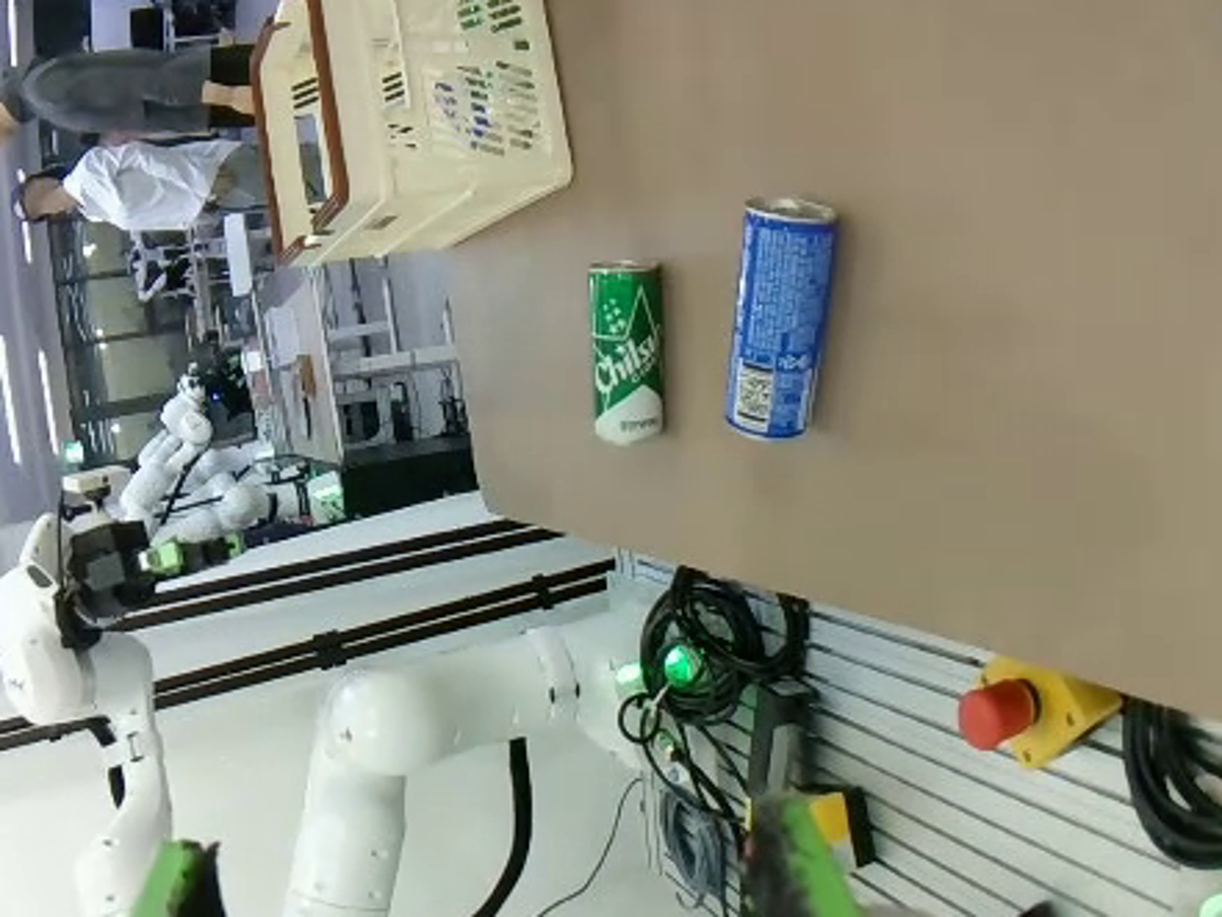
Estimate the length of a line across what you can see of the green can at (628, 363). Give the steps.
True size: about 13.5 cm
Edge pixels: (624, 261), (631, 441)
Apparent size = sqrt((631 - 624)^2 + (441 - 261)^2) = 180 px
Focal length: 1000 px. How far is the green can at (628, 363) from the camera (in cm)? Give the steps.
Distance from the camera = focal length * true size / apparent size = 1000 * 13.5 / 180 = 75.0 cm
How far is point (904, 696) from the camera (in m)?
0.75
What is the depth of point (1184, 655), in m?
0.36
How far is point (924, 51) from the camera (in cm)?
41.7
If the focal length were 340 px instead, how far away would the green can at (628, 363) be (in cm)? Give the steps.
Distance from the camera = focal length * true size / apparent size = 340 * 13.5 / 180 = 25.5 cm
